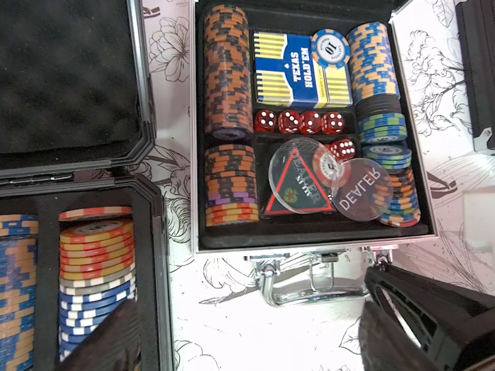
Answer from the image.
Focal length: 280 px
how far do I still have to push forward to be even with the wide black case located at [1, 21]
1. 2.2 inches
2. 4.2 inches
2. 4.2 inches
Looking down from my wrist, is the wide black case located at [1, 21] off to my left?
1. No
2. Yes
2. Yes
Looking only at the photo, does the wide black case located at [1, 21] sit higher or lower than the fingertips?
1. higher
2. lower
1. higher
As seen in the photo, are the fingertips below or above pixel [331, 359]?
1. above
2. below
1. above
